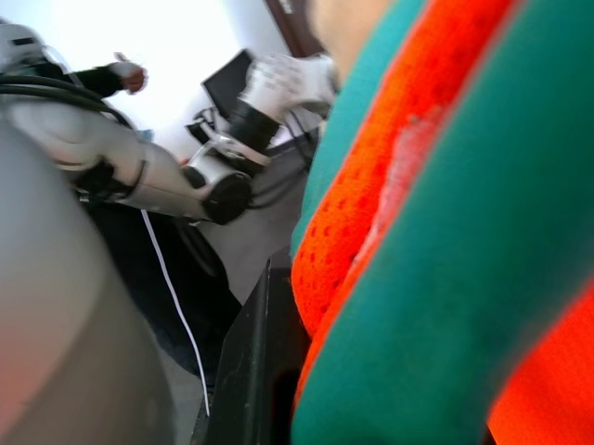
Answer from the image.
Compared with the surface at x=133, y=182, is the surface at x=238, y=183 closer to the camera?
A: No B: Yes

A

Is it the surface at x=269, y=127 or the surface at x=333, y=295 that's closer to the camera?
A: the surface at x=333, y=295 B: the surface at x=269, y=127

A

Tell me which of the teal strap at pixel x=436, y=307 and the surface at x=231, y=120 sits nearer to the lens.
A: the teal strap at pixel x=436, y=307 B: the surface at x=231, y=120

A

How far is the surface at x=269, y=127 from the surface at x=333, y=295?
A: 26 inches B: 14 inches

B

